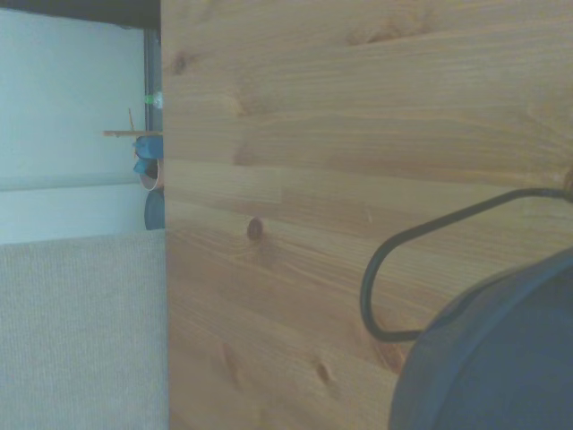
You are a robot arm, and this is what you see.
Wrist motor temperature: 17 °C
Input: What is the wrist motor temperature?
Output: 17 °C
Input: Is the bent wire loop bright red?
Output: No, the bent wire loop is dark grey.
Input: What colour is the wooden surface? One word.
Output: Brown
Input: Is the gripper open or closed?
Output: Can't tell, no jaws clearly visible
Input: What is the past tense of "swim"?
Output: Swam
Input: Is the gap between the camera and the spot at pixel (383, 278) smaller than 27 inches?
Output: Yes
